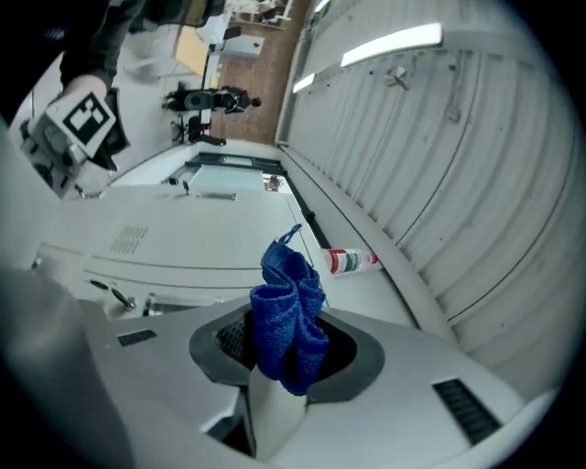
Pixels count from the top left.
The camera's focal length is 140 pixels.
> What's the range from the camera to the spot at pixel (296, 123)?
2.945 metres
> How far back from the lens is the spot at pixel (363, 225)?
1.193 metres
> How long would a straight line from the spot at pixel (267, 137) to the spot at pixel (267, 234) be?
4.379 metres
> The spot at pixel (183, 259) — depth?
0.179 metres
